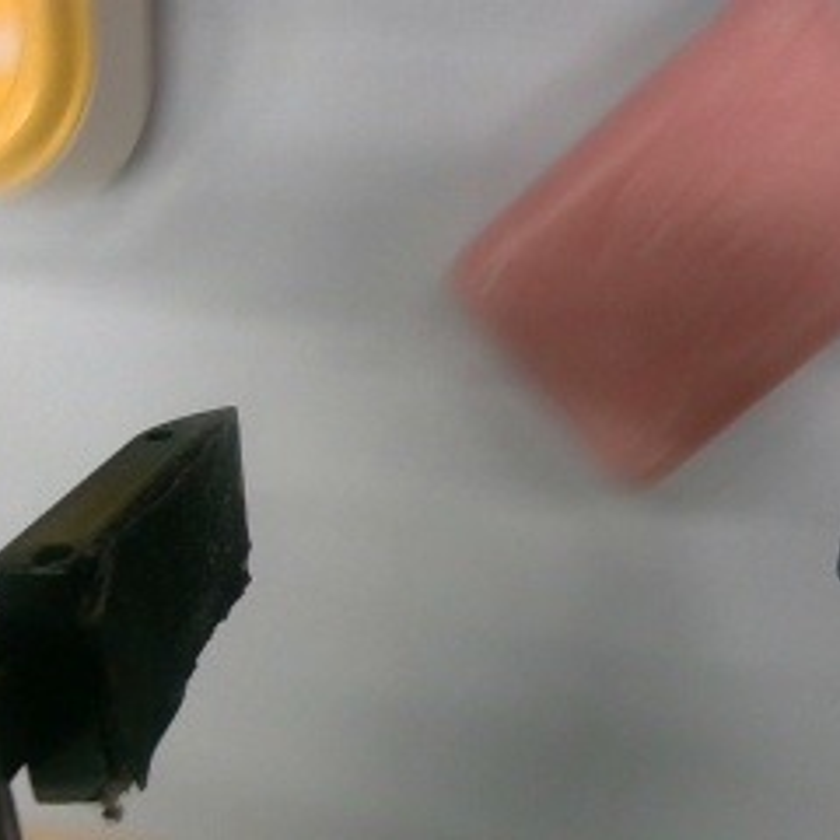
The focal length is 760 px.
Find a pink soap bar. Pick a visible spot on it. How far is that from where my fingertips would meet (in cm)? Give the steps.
Where the fingertips would meet: pixel (528, 463), depth ≈ 11.2 cm
Pink soap bar: pixel (722, 225), depth ≈ 11.9 cm
Ahead = object depth - fingertip depth = 11.9 - 11.2 = 0.7 cm
Right of the fingertips ≈ 3.1 cm
Down from the fingertips ≈ -3.7 cm
Total distance = sqrt(ahead^2 + right^2 + down^2) = sqrt(0.7^2 + 3.1^2 + (-3.7)^2) = 4.9 cm
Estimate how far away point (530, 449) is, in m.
0.16
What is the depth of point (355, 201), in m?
0.15
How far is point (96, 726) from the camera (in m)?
0.07
